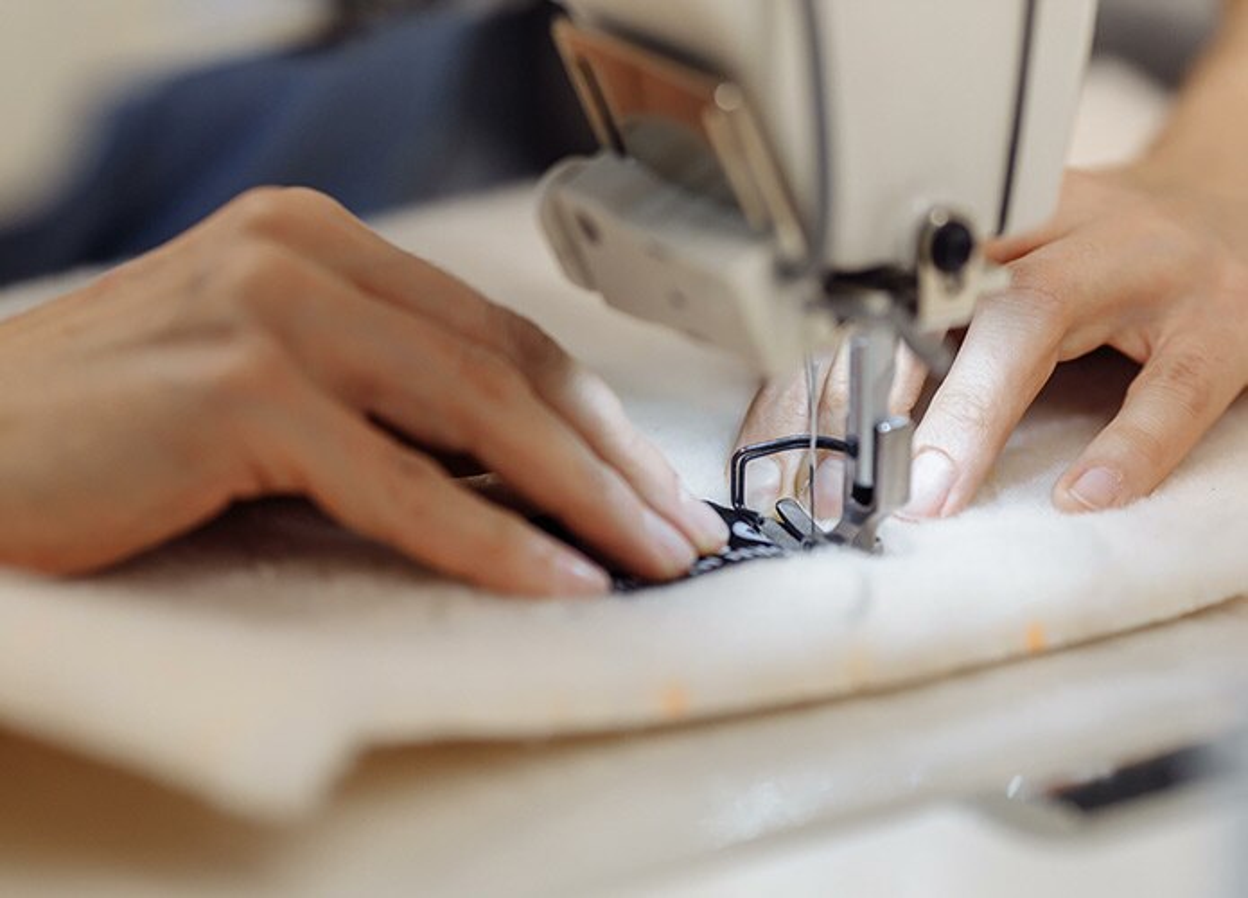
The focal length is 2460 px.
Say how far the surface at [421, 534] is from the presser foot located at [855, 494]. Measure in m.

Going straight from the surface at [421, 534] to the presser foot located at [855, 494] covers 0.075 m.

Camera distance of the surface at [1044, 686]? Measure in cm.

Measured from the camera, the surface at [1044, 686] is 40.5 cm away.

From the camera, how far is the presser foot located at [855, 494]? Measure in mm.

From the lens, the presser foot located at [855, 494] is about 415 mm away.

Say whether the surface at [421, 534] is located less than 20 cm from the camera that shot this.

No.

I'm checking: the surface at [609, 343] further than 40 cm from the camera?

Yes.

